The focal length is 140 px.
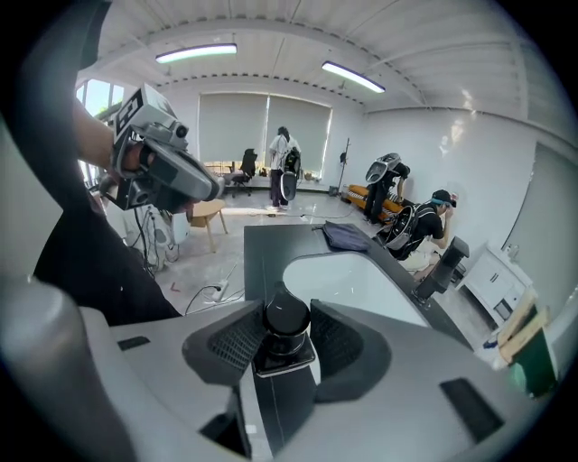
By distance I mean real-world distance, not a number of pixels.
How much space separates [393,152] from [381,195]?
4.831 feet

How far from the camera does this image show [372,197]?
2.39 meters

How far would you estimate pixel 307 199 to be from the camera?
325.1 centimetres

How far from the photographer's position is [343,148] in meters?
3.37

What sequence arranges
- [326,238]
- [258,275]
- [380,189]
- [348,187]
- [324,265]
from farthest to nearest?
[348,187], [380,189], [326,238], [324,265], [258,275]

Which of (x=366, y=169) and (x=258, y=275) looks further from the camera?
(x=366, y=169)

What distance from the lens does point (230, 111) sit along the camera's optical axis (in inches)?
97.23

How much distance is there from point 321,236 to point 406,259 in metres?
1.19

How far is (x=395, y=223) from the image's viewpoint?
1.16 metres

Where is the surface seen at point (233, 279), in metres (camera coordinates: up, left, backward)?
(-0.407, 0.487, -1.120)

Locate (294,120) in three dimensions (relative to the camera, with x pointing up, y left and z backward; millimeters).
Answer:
(2882, -154, -2900)

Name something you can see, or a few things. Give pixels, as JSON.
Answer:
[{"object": "bottle", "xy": [287, 333]}]

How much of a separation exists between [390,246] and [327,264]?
42.43 inches

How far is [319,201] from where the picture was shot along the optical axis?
3262mm

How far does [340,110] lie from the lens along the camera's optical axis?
9.392 feet

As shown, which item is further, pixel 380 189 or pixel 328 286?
pixel 380 189

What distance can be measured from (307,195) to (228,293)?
3139 mm

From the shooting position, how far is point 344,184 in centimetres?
374.4
